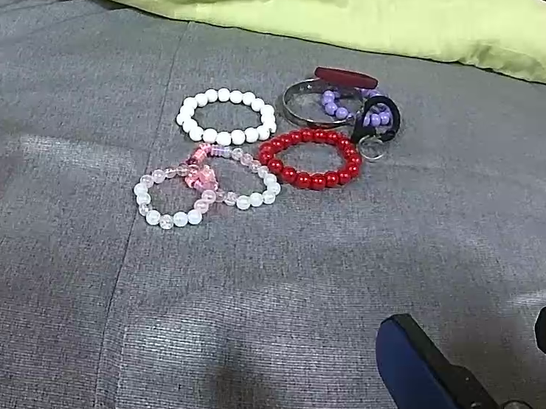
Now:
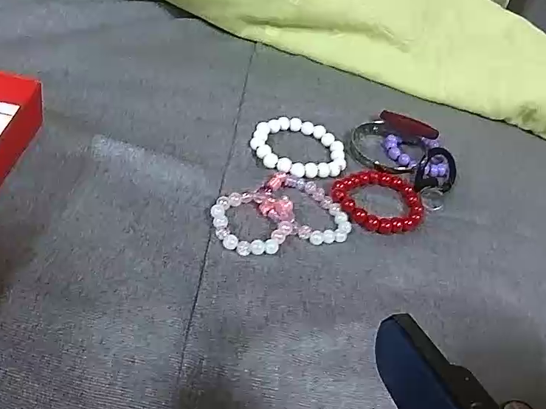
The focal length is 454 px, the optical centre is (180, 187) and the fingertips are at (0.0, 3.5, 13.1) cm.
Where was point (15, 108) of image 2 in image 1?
out of view
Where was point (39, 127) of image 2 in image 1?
out of view
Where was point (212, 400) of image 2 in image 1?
[134, 372]
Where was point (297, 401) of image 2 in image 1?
[222, 367]
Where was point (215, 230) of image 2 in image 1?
[138, 207]
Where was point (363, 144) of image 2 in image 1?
[297, 104]
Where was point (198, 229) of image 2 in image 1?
[123, 209]
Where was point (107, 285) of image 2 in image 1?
[32, 272]
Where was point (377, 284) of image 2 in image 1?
[311, 242]
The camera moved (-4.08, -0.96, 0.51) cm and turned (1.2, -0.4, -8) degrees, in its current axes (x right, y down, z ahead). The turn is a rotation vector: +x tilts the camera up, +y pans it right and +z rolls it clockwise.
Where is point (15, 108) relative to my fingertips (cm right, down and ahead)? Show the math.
In image 1: out of view, so can't triangulate
Depth ≈ 26.2 cm
Right of the camera ≈ -10.1 cm
Down from the camera ≈ -4.8 cm
Offset = (right, down, depth) − fingertips = (-10.1, -4.8, 26.2) − (0.0, 3.5, 13.1) = (-10.1, -8.3, 13.1) cm
Between the fingers? no
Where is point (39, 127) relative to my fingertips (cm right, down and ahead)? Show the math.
In image 1: out of view, so can't triangulate
Depth ≈ 26.9 cm
Right of the camera ≈ -8.7 cm
Down from the camera ≈ -3.7 cm
Offset = (right, down, depth) − fingertips = (-8.7, -3.7, 26.9) − (0.0, 3.5, 13.1) = (-8.7, -7.2, 13.8) cm
Between the fingers? no
